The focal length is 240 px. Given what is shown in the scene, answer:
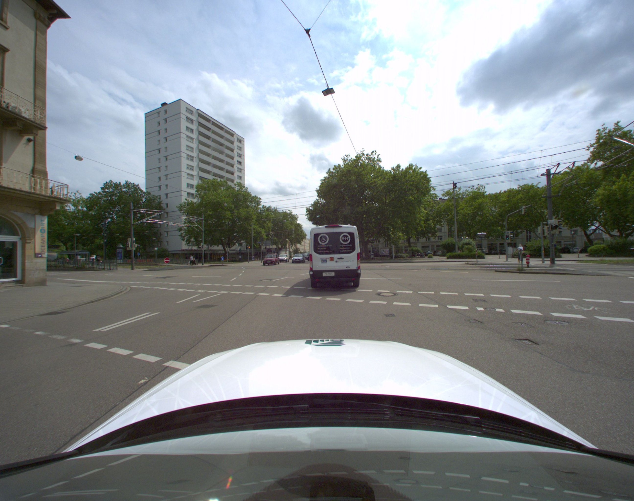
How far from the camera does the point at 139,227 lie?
6296 centimetres

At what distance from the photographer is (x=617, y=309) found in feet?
17.7

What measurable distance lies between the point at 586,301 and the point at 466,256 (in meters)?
32.1

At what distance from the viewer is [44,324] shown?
5.72 meters

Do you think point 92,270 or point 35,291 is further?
point 92,270

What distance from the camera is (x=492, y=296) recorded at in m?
7.04

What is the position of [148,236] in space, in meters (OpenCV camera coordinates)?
(-47.47, -3.51, 65.27)

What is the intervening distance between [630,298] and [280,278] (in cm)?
1314

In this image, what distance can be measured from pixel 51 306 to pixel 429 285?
13540 millimetres

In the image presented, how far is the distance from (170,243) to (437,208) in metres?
74.8

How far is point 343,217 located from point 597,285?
3113 centimetres

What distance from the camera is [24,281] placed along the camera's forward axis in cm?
1207

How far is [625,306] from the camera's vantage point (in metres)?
5.58

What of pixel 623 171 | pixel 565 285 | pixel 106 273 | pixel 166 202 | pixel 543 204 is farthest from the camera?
pixel 166 202

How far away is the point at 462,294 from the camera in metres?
7.43

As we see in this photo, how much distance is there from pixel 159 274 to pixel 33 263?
954cm

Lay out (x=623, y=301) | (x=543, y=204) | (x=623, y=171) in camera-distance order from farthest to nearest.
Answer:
1. (x=543, y=204)
2. (x=623, y=171)
3. (x=623, y=301)

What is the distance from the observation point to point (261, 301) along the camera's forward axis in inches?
291

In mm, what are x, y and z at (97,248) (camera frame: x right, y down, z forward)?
(-62735, -56, 66514)

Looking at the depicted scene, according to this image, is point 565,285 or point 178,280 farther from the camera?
point 178,280

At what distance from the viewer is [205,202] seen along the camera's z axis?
175 feet

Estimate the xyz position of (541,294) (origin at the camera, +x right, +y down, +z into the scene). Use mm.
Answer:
(6702, 1348, 7209)

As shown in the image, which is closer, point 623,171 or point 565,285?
point 565,285
